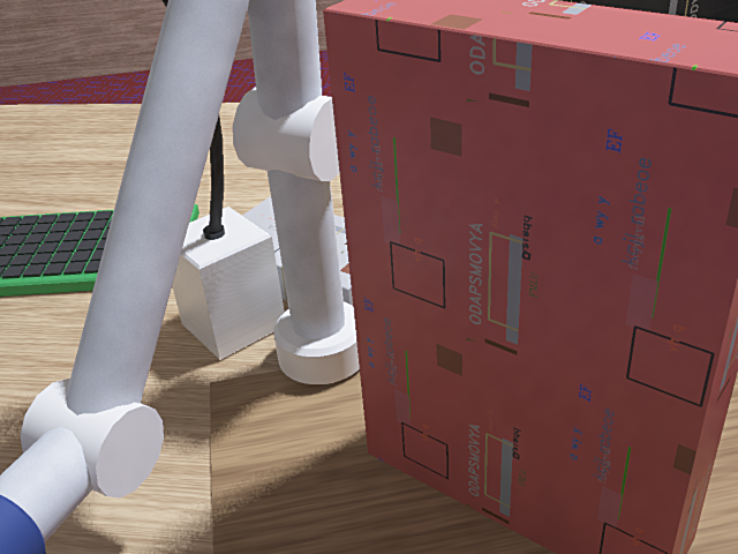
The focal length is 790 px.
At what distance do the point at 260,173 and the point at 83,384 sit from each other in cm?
49.3

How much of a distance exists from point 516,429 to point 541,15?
21.3 cm

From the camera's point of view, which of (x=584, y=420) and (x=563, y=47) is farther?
(x=584, y=420)

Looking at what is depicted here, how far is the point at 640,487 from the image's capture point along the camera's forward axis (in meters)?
0.387

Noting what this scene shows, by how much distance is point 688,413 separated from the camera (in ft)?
1.138

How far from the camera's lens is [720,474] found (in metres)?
0.495

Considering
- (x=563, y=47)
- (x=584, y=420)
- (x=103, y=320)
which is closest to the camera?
(x=563, y=47)

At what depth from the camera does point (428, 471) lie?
49.5cm

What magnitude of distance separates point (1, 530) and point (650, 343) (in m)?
0.308

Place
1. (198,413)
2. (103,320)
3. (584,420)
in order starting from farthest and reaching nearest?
(198,413) > (103,320) > (584,420)

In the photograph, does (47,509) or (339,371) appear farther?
(339,371)

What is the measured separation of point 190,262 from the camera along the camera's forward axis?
58.1cm

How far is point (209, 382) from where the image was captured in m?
0.604

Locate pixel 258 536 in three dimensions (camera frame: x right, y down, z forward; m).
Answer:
(-0.067, 0.158, 0.481)

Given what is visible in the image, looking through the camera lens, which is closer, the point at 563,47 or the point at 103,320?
the point at 563,47

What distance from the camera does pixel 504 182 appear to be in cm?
34.7

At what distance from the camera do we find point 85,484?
1.374 ft

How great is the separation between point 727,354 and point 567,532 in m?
0.154

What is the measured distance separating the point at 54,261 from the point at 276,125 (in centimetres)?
35.2

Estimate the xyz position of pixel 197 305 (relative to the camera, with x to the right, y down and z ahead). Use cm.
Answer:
(-13.2, 2.2, 60.9)

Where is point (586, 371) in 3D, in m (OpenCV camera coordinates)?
(0.102, 0.044, 0.372)

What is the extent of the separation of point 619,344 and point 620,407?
0.037 meters

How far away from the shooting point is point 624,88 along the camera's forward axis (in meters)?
0.291
